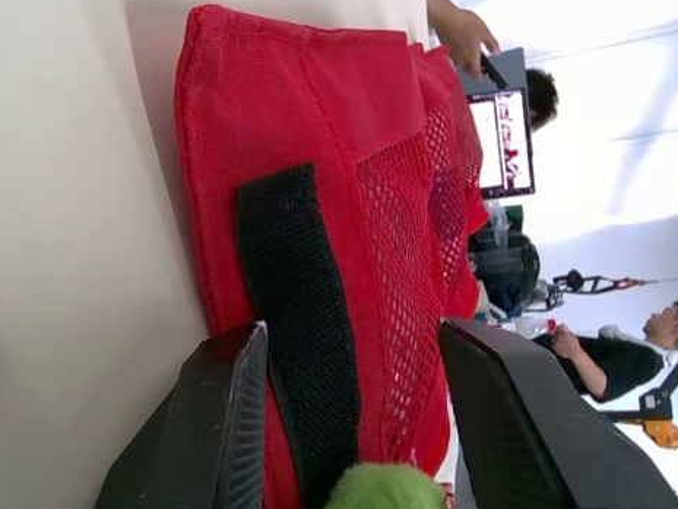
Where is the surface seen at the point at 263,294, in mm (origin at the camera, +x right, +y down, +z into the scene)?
(-14, 7, 103)

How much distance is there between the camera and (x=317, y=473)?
109 millimetres

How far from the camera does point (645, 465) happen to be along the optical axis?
6.1cm

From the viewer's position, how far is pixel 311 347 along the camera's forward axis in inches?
4.23

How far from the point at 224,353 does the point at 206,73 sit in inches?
1.80

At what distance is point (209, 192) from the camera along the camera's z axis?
96 millimetres

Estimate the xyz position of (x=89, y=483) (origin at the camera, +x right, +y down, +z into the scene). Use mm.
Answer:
(-32, 30, 70)

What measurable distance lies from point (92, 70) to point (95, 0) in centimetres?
1.2

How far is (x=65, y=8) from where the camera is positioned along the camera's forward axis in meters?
0.08

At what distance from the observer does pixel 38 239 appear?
0.07 m

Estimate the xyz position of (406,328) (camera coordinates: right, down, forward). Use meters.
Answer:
(0.018, 0.020, 0.153)

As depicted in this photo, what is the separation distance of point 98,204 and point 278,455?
56 mm

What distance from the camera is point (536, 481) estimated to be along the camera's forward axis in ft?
0.21

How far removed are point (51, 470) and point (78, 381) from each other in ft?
0.04

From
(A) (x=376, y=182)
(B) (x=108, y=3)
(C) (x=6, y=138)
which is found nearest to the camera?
(C) (x=6, y=138)

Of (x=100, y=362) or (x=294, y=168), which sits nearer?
(x=100, y=362)

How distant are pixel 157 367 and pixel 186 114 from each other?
1.60 inches

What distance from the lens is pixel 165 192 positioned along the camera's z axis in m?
0.09

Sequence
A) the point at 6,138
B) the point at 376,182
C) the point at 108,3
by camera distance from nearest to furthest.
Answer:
the point at 6,138 → the point at 108,3 → the point at 376,182

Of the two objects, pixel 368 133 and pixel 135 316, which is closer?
pixel 135 316

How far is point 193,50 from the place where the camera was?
9.1 cm

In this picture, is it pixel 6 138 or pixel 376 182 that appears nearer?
pixel 6 138

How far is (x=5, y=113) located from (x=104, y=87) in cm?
2.0
